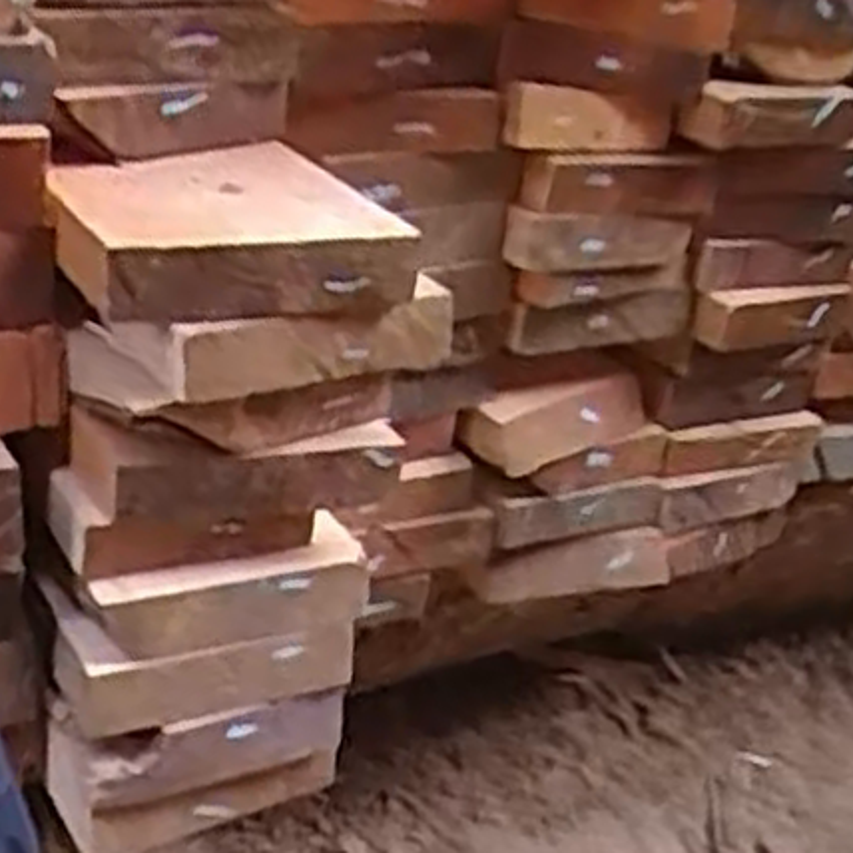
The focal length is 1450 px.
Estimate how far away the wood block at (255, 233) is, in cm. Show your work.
Edge pixels: (54, 250), (421, 233)
Real span ≈ 15.0 cm
Span in the image = √((421 - 54)² + (250 - 233)²) = 367 px
Distance = focal length × real span / span in the image = 1450 × 15.0 / 367 = 59.3 cm
